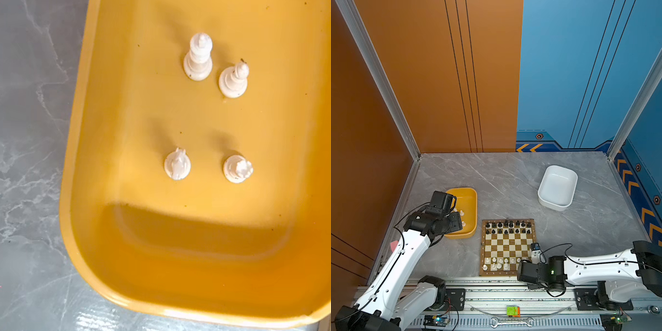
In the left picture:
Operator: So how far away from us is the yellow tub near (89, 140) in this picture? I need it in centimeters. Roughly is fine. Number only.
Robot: 19
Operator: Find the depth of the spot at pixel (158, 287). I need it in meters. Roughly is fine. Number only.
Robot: 0.19
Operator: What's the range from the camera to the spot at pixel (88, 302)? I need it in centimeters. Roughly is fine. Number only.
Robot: 23
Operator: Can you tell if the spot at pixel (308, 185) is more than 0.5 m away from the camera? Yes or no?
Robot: No.
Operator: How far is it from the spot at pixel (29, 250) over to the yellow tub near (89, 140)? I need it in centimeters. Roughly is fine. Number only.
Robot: 10
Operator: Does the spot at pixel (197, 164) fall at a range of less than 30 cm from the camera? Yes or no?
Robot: Yes.
